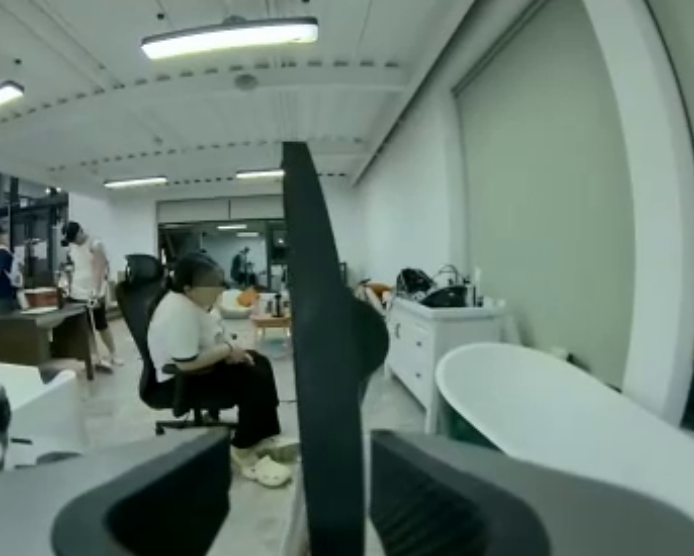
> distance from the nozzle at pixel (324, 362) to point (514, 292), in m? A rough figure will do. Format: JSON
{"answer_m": 2.10}
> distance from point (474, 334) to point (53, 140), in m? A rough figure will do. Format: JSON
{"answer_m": 5.10}
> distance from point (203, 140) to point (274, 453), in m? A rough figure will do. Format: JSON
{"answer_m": 4.07}
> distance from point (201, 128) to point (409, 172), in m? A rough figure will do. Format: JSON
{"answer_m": 2.67}
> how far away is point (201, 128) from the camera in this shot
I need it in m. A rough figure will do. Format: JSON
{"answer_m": 3.42}
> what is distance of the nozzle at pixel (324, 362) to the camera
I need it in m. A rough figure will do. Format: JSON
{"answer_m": 0.14}
